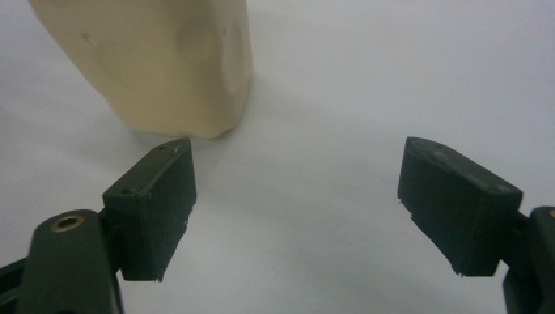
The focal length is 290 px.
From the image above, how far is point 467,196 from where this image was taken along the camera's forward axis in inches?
2.79

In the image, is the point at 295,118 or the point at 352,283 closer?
the point at 352,283

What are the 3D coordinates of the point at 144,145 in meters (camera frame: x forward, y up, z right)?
(0.187, 0.007, -0.087)

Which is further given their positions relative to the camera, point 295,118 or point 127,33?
point 295,118

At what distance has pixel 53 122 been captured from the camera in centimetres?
20.1

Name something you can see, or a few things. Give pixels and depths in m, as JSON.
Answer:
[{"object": "cup", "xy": [164, 59], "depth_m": 0.126}]

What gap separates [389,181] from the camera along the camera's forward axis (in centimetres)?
16.9

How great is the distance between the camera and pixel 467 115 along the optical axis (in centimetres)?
19.2

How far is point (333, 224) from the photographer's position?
0.512ft

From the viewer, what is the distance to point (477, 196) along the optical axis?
6.8cm

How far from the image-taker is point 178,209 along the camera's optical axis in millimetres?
89

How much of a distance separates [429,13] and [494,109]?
113mm

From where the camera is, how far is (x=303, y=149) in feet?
0.60

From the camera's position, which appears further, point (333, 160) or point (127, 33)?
point (333, 160)

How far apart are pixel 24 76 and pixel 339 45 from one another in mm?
257

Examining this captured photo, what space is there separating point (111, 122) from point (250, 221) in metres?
0.12

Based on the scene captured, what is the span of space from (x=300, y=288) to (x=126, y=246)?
9.5 cm

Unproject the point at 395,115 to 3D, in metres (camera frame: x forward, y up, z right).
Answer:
(0.194, 0.028, 0.081)
